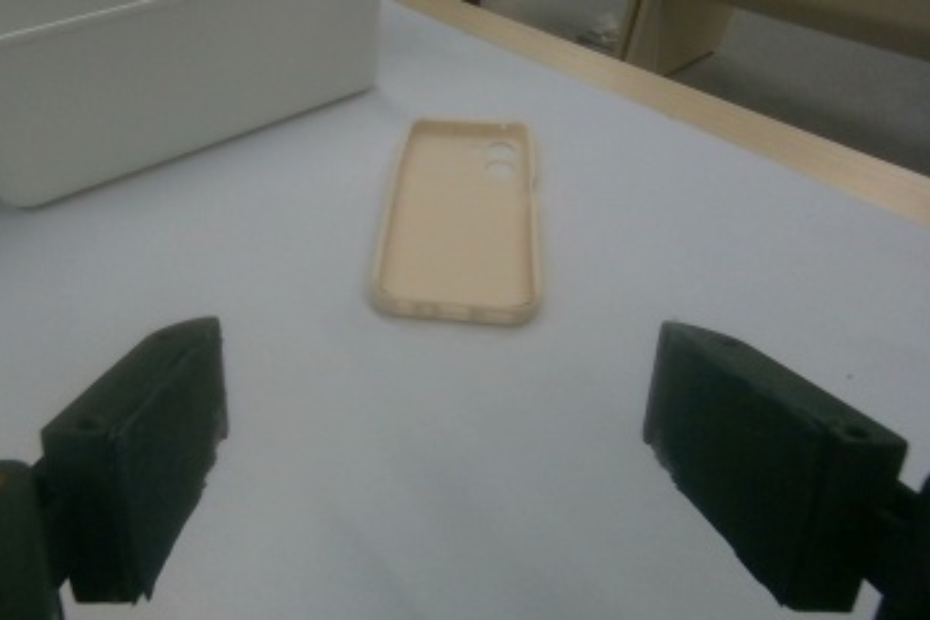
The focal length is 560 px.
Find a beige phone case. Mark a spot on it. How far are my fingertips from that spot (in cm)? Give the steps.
Where the fingertips would meet: at (428, 342), depth ≈ 11.2 cm
Beige phone case: at (458, 249), depth ≈ 29.7 cm
Ahead = object depth - fingertip depth = 29.7 - 11.2 = 18.5 cm
Right of the fingertips ≈ 3.0 cm
Down from the fingertips ≈ -3.9 cm
Total distance = sqrt(ahead^2 + right^2 + down^2) = sqrt(18.5^2 + 3.0^2 + (-3.9)^2) = 19.1 cm
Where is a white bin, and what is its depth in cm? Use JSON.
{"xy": [78, 89], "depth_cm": 29.7}
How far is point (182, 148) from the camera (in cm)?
35.4
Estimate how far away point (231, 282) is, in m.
0.285
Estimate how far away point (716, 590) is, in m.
0.183
